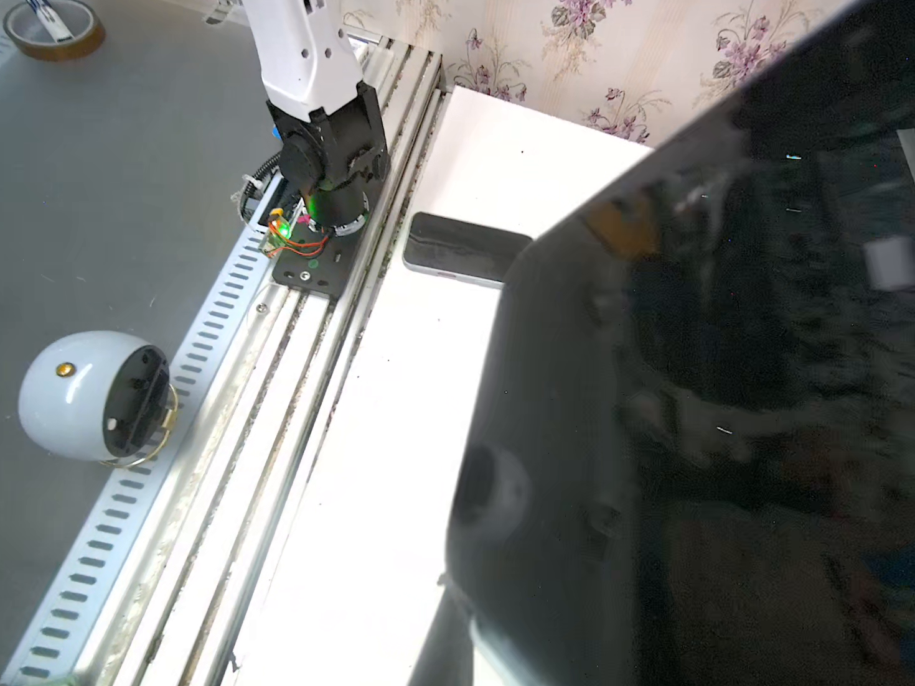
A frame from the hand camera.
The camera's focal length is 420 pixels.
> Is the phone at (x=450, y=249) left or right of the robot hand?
Confirmed: left.
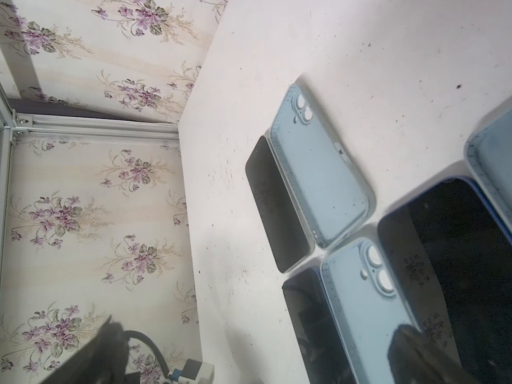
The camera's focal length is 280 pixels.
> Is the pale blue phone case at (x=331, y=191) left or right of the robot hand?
Confirmed: right.
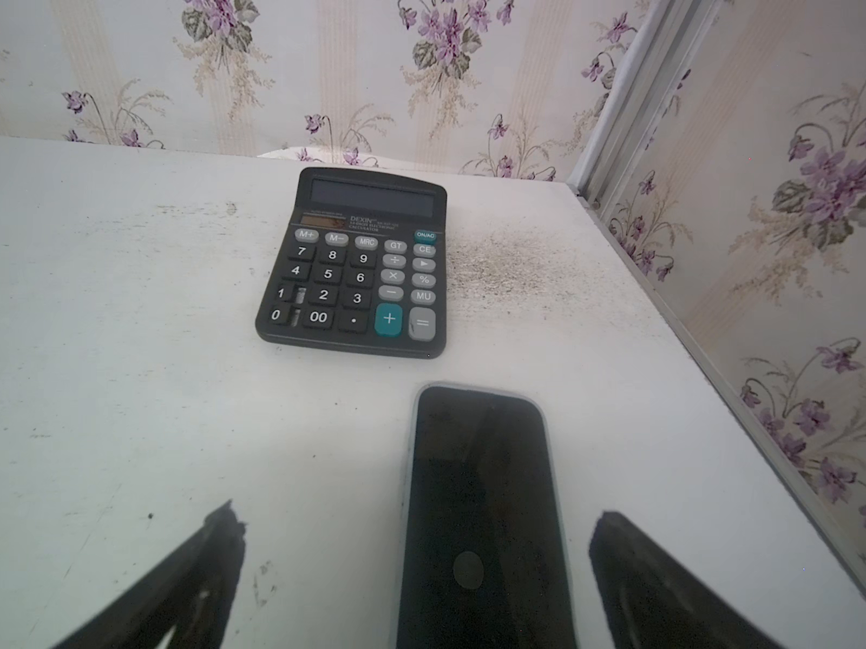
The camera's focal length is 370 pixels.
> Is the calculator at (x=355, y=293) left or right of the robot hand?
Confirmed: left.
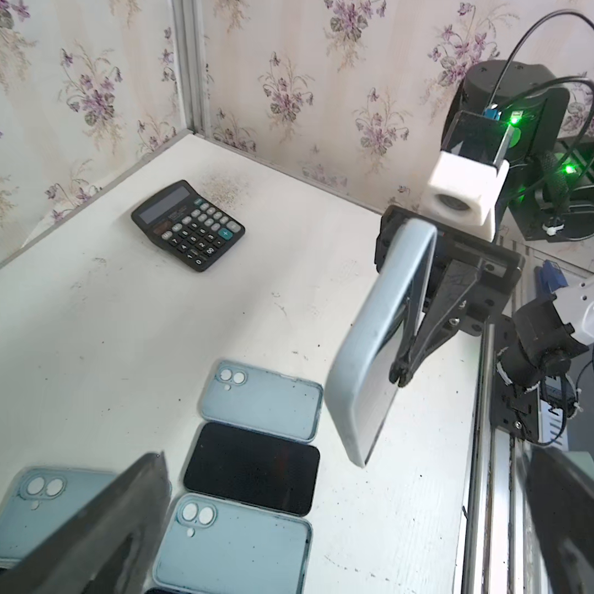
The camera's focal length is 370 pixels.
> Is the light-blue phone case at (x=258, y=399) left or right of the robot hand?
Confirmed: left.
